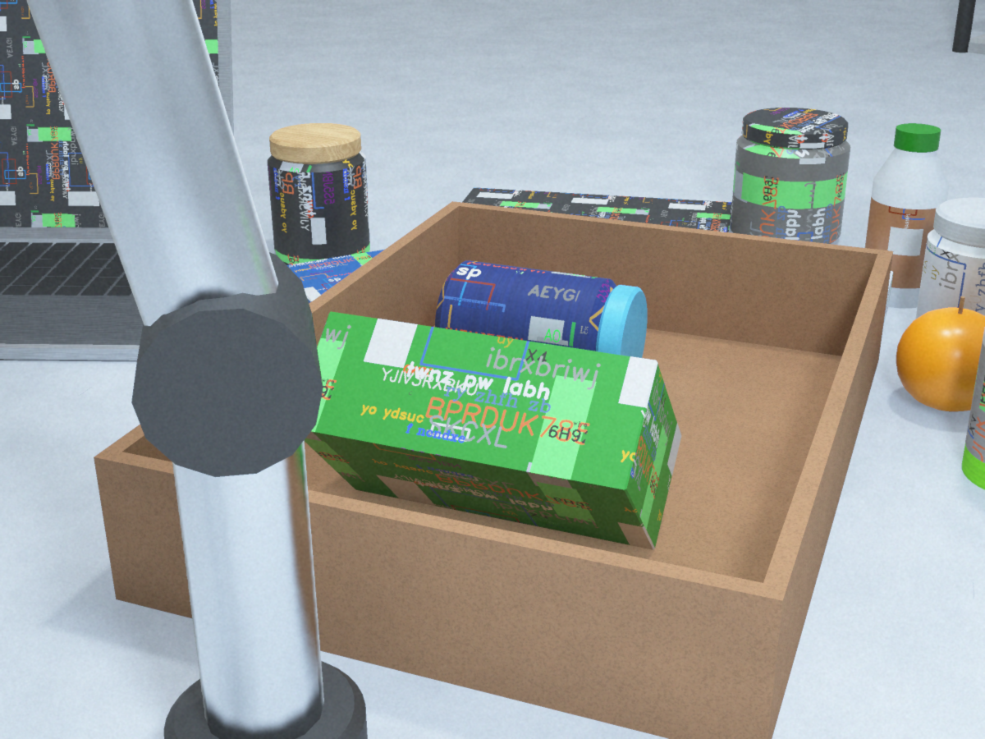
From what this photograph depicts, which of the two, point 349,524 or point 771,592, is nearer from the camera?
point 771,592

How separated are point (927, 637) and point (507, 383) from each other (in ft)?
0.709

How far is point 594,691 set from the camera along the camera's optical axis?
0.503 m

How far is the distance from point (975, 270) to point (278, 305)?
536 mm

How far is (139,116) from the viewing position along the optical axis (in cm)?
34.8

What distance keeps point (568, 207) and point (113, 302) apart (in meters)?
0.398

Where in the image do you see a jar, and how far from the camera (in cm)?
[318, 192], 94.9 cm

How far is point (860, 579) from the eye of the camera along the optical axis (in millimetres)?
598

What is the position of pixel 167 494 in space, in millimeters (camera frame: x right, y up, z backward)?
(-140, -54, -547)

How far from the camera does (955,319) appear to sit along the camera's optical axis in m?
0.733

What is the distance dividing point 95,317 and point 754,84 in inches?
38.76

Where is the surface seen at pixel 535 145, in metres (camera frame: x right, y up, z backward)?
(0.045, 0.233, -1.317)

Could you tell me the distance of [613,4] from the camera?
7.071 ft

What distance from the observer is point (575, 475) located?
0.546 m

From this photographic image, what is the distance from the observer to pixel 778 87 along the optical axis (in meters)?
1.562

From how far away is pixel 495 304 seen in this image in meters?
0.757

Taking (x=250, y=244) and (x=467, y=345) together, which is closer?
(x=250, y=244)

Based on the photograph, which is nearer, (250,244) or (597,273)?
(250,244)
